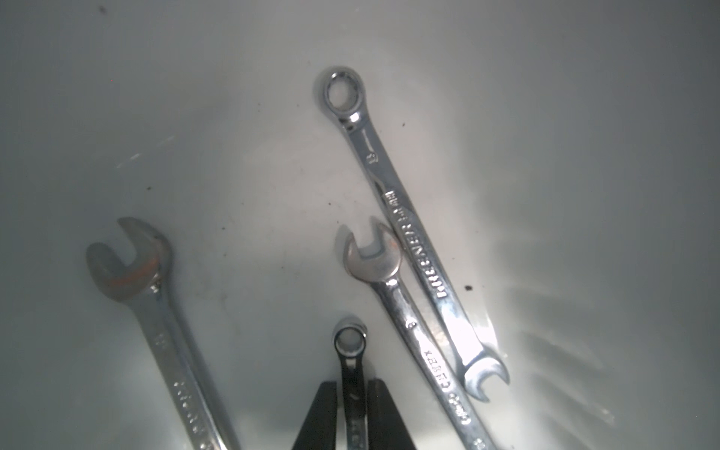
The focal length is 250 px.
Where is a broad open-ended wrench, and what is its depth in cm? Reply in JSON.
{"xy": [481, 363], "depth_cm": 9.1}
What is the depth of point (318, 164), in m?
0.084
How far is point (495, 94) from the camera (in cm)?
8.2
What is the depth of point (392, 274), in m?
0.087
